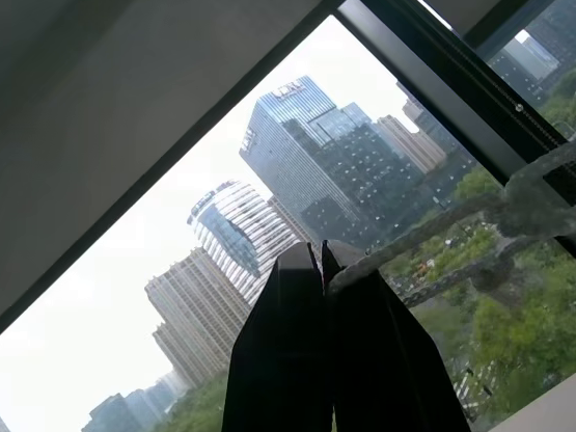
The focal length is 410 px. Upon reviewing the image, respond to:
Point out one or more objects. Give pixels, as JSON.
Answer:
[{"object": "white cord", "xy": [442, 224]}]

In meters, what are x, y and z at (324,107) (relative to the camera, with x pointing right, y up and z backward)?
(0.085, 0.253, -0.972)

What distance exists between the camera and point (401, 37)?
0.86 metres

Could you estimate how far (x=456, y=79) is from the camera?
32.61 inches

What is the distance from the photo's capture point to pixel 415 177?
939mm

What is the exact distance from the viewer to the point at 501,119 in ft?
2.65

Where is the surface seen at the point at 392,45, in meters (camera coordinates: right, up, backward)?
(0.227, 0.371, -0.904)

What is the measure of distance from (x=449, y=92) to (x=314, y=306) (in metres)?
0.89

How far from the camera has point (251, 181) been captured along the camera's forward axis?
0.99 metres

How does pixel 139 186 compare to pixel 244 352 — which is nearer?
pixel 244 352

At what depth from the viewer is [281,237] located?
38.33 inches

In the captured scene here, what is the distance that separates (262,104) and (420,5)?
1.293ft

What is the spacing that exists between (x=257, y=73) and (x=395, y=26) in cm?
31.6

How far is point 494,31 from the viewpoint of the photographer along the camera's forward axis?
90.3cm

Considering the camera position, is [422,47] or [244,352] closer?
[244,352]

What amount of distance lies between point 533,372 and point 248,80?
0.90m

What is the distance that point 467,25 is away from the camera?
880mm

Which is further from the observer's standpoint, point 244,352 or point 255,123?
point 255,123
